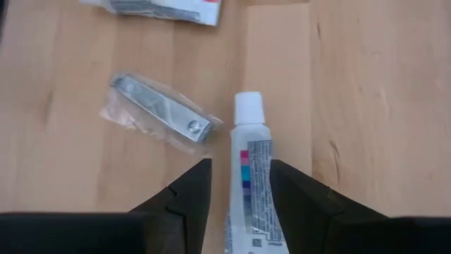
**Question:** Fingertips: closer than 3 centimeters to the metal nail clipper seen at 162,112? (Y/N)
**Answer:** N

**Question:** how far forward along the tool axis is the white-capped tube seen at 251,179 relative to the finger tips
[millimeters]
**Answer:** 7 millimeters

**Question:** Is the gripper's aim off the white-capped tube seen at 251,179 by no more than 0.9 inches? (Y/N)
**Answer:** Y

